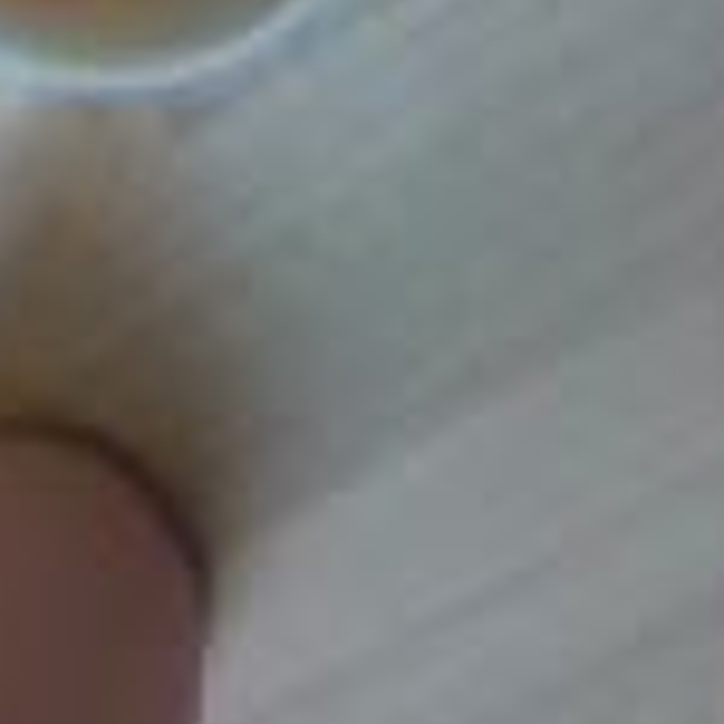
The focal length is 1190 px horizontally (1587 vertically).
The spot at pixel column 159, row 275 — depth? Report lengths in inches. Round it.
About 10 inches.

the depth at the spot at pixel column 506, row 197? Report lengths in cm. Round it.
About 24 centimeters.

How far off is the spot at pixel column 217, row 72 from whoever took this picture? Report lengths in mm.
About 226 millimeters.

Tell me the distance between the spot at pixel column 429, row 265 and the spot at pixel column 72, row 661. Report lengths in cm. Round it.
About 9 centimeters.

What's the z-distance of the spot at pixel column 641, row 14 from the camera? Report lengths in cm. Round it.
About 22 centimeters.

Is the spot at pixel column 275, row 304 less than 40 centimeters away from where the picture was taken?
Yes.

